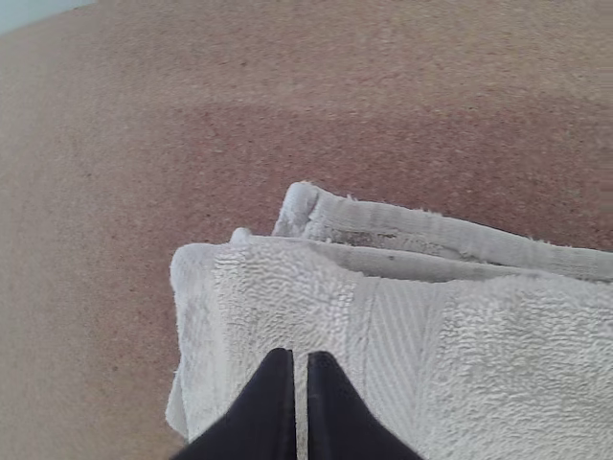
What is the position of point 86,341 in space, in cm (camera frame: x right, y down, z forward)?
(-11.1, 4.9, 23.3)

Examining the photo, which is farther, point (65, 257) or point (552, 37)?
point (65, 257)

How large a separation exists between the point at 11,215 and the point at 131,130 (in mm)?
104

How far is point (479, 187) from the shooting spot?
0.591 ft

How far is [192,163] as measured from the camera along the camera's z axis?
0.223 metres

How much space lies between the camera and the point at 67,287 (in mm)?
241

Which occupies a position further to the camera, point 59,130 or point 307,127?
point 59,130

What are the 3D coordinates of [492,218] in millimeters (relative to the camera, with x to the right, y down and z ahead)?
(63, -8, 177)

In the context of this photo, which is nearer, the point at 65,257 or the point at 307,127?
the point at 307,127

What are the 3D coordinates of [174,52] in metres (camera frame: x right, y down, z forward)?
(-0.068, -0.093, 0.236)

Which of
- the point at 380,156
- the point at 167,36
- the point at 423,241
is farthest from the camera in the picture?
the point at 167,36

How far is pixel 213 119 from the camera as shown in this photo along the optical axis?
22.2 centimetres

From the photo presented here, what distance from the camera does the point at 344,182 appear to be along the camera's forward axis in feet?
0.649

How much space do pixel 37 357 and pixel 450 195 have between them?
22.5cm

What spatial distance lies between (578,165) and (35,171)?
0.274 metres

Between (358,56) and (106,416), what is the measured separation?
0.201 m

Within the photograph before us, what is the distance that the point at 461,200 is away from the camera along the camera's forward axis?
18.2 centimetres

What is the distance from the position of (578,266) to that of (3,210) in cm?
30.5

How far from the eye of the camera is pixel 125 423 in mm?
221

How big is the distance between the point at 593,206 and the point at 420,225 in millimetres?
66

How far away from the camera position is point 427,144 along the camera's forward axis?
0.188 metres

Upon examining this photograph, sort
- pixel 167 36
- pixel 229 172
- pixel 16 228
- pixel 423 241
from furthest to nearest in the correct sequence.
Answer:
pixel 16 228, pixel 167 36, pixel 229 172, pixel 423 241

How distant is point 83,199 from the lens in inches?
9.61
